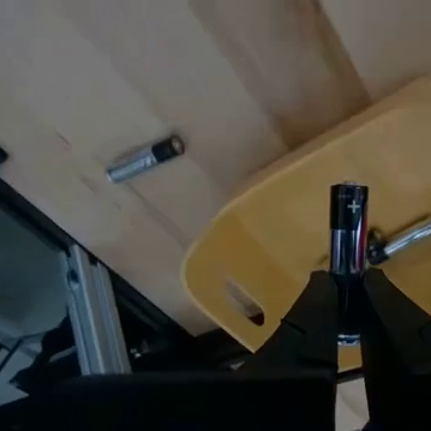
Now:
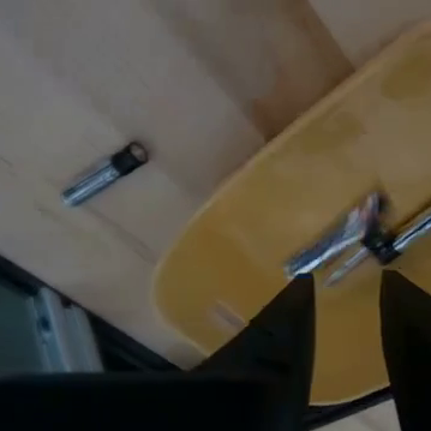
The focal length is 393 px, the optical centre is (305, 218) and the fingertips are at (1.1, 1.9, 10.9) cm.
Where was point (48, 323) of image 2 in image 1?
[77, 276]
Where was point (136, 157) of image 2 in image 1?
[174, 149]
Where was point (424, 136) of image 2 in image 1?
[422, 165]
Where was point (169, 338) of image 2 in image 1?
[183, 304]
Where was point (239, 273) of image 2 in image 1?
[251, 257]
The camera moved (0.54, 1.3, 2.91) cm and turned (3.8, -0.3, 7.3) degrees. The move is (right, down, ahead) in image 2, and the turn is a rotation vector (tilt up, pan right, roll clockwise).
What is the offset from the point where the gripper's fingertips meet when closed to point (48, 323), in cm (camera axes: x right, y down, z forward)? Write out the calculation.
Match in image 1: (77, 276)
Lens distortion: small
Without the rotation = (77, 276) rotated by (-3.8, 0.3, -7.3) degrees = (87, 332)
Disparity in x = 87 - 48 = 39 px
Pixels from centre = 87 - 305 = -218 px
Depth = (focal length * move right - pixels from centre * move ahead) / disparity = (393 * 0.54 - (-218) * 2.91) / 39 = (212.22 - (-634.38)) / 39 = 846.6 / 39 = 21.7 cm
Right of the camera: about -14.4 cm
Down from the camera: about 5.9 cm
From the fingertips = (right, down, depth) - fingertips = (-14.4, 5.9, 21.7) - (1.1, 1.9, 10.9) = (-15.5, 4.0, 10.8) cm
Between the fingers? no
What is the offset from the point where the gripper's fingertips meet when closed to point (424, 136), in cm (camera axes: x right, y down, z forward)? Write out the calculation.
Match in image 1: (422, 165)
Lens distortion: small
Without the rotation = (422, 165) rotated by (-3.8, 0.3, -7.3) degrees = (417, 177)
Disparity in y = 177 - 136 = 41 px
Pixels from centre = 177 - 218 = -41 px
Depth = (focal length * move down - pixels from centre * move ahead) / disparity = (393 * 1.3 - (-41) * 2.91) / 41 = (510.9 - (-119.31)) / 41 = 630.21 / 41 = 15.4 cm
Right of the camera = (x - centre x) * depth / focal length = (424 - 305) * 15.4 / 393 = 4.7 cm
Down from the camera = (y - centre y) * depth / focal length = (136 - 218) * 15.4 / 393 = -3.2 cm
From the fingertips = (right, down, depth) - fingertips = (4.7, -3.2, 15.4) - (1.1, 1.9, 10.9) = (3.6, -5.1, 4.5) cm
Between the fingers? no
